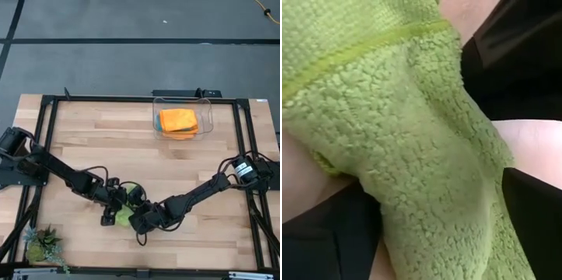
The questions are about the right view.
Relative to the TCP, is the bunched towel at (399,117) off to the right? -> no
